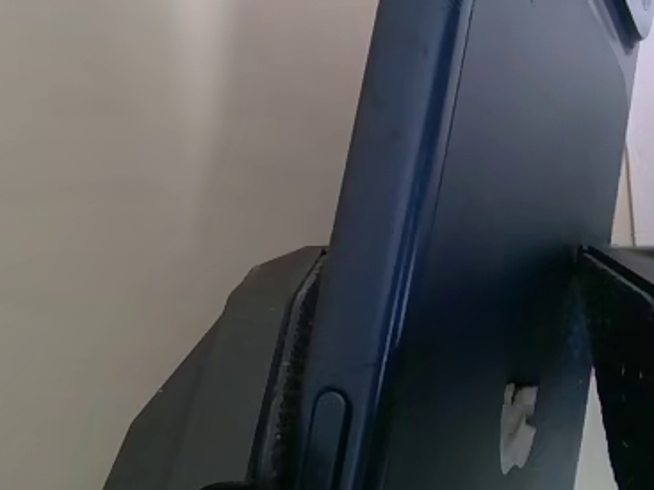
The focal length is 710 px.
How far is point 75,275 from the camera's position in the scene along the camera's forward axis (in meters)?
0.09

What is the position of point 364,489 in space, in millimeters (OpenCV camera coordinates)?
(3, 22, 64)

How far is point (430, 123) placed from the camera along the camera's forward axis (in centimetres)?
7.1

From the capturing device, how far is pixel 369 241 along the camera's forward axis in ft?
0.23

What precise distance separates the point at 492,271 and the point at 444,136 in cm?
2.2

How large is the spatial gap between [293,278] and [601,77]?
0.08 meters

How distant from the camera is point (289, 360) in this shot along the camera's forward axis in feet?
0.24

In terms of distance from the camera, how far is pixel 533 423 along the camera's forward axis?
10.8 cm

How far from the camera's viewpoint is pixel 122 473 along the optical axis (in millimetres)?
65

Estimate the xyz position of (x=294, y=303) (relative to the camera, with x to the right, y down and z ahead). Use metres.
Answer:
(-0.004, 0.007, 0.082)

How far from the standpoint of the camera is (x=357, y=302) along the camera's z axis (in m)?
0.07

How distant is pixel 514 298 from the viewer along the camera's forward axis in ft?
0.30

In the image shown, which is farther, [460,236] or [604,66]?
[604,66]

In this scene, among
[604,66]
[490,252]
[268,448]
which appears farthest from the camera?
[604,66]

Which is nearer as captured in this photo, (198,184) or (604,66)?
(198,184)

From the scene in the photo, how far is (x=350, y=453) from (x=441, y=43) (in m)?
0.04

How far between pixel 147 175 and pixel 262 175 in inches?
0.78

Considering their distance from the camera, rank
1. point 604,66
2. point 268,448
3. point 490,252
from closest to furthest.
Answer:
point 268,448 < point 490,252 < point 604,66

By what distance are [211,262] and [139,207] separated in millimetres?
12

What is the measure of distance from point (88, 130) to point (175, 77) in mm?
16

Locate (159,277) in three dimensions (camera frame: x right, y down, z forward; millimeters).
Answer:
(-22, 4, 93)

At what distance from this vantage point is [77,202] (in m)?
0.09

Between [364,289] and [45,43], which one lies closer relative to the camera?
[364,289]
